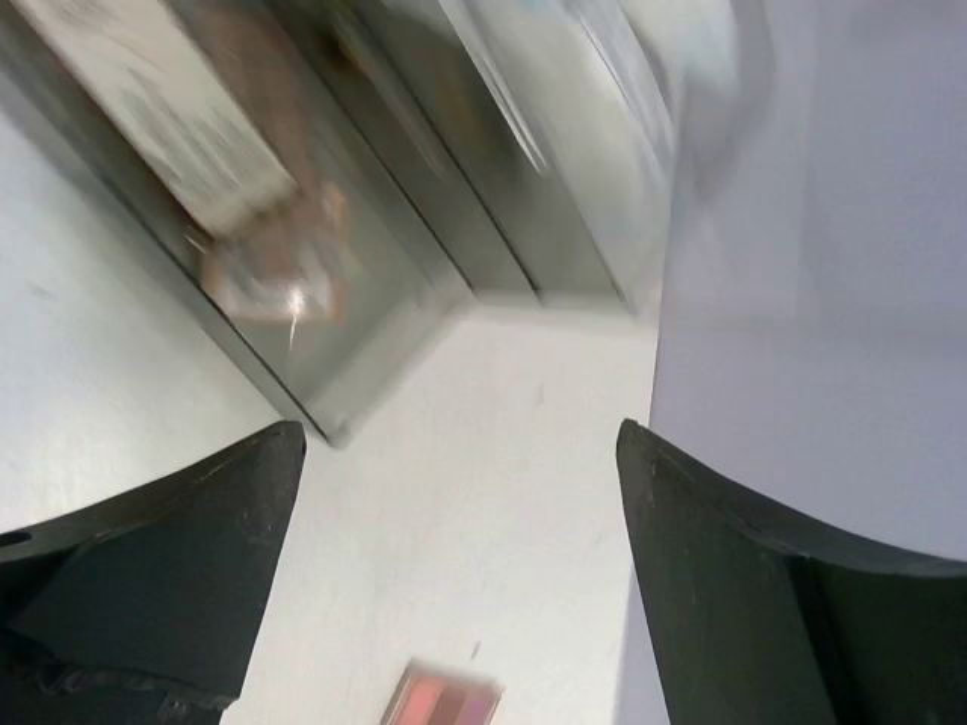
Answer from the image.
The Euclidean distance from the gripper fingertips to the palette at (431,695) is 34 cm.
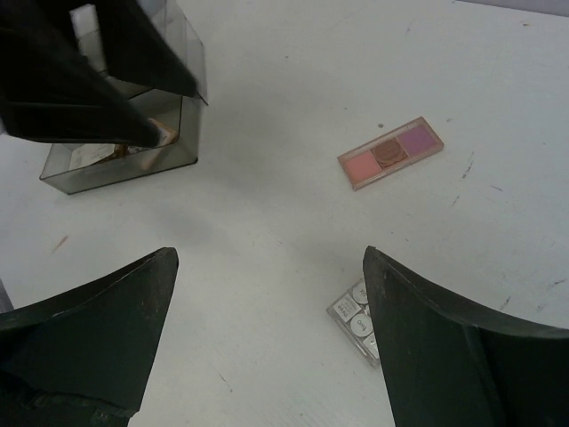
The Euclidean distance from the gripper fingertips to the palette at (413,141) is 29 cm.
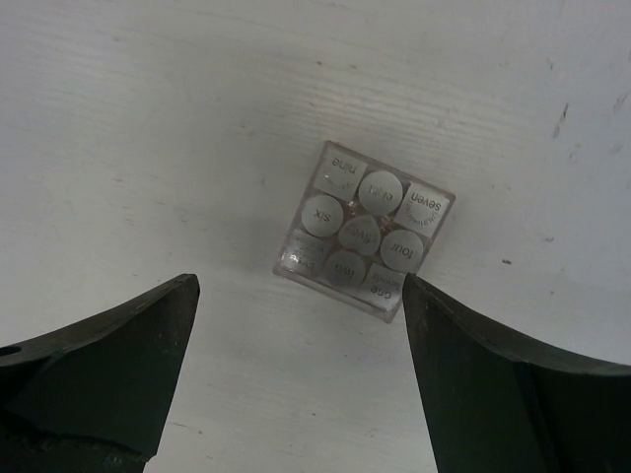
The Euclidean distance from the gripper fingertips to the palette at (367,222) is 5 cm.
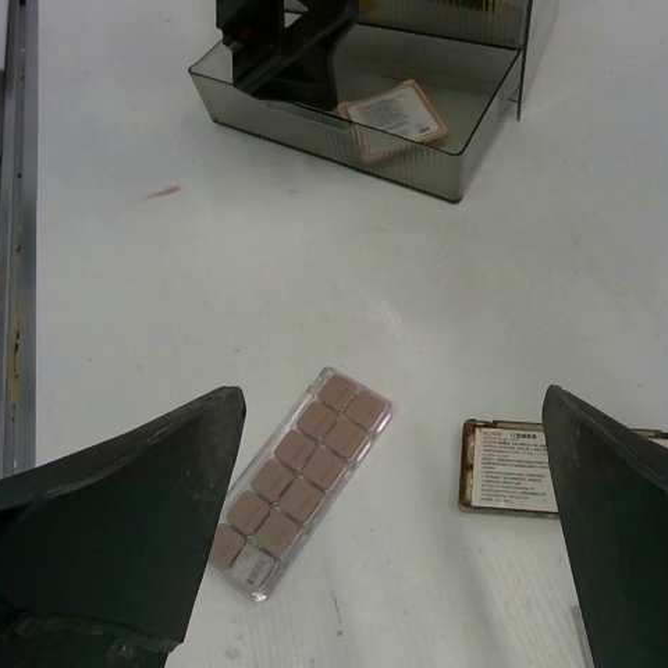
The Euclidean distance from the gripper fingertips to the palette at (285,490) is 18 cm.
